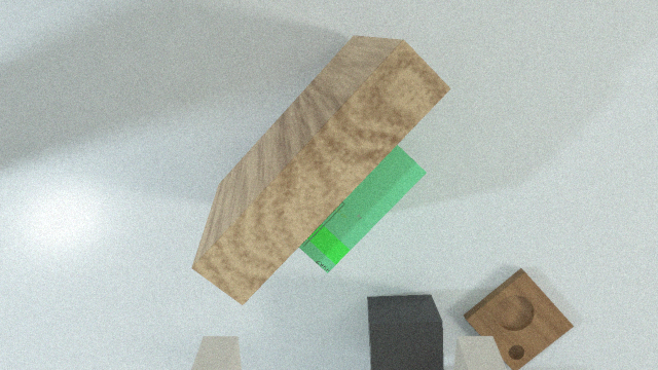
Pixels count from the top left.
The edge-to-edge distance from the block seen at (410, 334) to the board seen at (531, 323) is 29 millimeters.
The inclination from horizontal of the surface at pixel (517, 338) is 0 deg.
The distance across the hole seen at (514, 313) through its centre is 35 millimeters.
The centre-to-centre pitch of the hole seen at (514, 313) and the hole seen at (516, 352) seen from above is 38 millimeters.
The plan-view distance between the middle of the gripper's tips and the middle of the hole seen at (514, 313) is 185 millimeters.
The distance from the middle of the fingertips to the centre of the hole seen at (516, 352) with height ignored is 212 millimeters.
